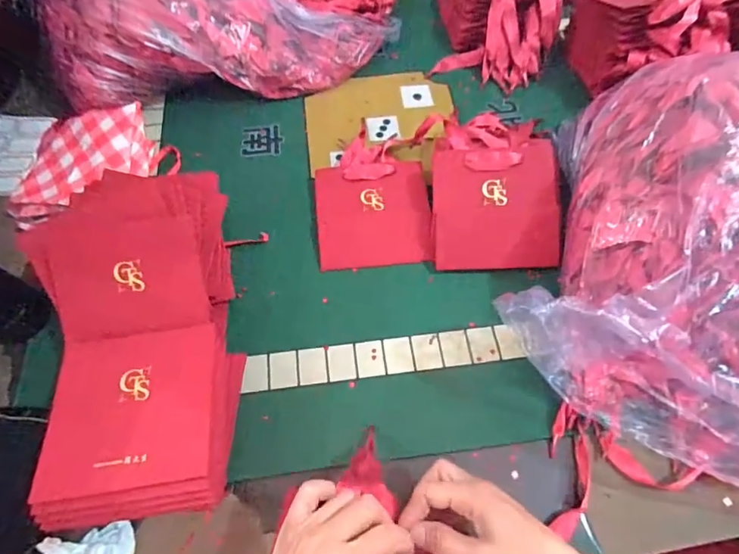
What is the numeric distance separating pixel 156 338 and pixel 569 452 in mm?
414

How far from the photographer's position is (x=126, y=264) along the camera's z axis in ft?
1.46

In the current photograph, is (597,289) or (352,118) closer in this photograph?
(597,289)

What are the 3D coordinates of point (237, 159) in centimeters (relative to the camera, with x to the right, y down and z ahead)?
(-17.5, -15.6, 61.1)

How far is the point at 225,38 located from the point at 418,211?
33.9 cm

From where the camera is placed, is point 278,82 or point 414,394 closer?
point 414,394

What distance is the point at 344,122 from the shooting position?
649 millimetres

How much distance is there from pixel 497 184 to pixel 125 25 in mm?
481

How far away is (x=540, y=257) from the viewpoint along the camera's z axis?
1.689 feet

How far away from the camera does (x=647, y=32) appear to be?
22.76 inches

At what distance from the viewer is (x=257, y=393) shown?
1.543ft

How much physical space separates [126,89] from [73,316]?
34.0 centimetres

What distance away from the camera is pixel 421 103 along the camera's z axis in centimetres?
67.2

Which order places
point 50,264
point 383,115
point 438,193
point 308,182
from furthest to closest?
point 383,115
point 308,182
point 438,193
point 50,264

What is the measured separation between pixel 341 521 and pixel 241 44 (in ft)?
1.90

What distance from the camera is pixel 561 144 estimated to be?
1.930 feet

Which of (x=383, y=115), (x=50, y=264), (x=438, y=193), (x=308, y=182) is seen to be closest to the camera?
(x=50, y=264)

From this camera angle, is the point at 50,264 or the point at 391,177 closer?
the point at 50,264

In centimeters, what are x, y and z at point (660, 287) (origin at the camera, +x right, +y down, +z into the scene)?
(22.6, 0.9, 35.7)

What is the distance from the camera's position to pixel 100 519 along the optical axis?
1.211 ft

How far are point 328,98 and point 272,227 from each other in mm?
226

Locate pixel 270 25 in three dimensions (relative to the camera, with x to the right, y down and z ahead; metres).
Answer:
(-0.143, -0.364, 0.666)

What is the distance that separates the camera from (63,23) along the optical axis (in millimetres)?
557
